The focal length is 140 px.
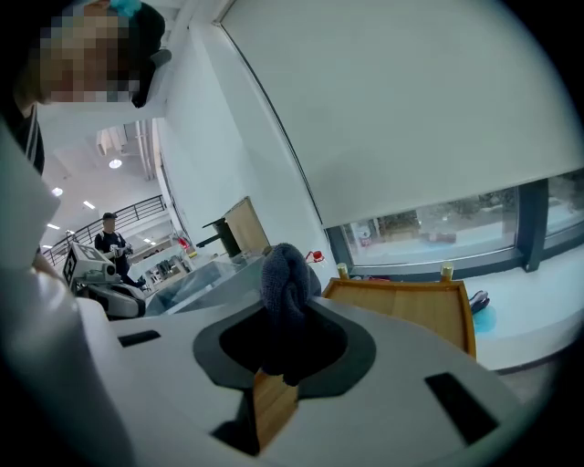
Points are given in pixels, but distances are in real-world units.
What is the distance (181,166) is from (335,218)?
1471mm

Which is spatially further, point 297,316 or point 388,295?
point 388,295

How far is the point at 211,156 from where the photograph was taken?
62.6 cm

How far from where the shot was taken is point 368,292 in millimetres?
258

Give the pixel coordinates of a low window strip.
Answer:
[456,223]

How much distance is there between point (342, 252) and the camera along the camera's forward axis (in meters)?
0.68

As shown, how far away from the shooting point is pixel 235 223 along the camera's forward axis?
63.8 centimetres

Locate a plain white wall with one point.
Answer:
(411, 110)

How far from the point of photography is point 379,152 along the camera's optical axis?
35.2 cm

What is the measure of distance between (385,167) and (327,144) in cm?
21.9

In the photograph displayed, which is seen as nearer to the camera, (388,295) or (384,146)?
(388,295)

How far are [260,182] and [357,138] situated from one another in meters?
0.36

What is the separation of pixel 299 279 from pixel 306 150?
0.55m

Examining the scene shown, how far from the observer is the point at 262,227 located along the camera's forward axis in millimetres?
518

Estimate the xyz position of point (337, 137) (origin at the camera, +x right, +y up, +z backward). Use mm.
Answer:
(170, 321, -415)

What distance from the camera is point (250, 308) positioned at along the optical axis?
0.07 m

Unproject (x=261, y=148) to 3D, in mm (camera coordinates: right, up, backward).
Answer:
(-103, 307, -475)

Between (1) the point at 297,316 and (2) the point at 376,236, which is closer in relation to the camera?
(1) the point at 297,316

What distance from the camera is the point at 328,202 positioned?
0.53 meters
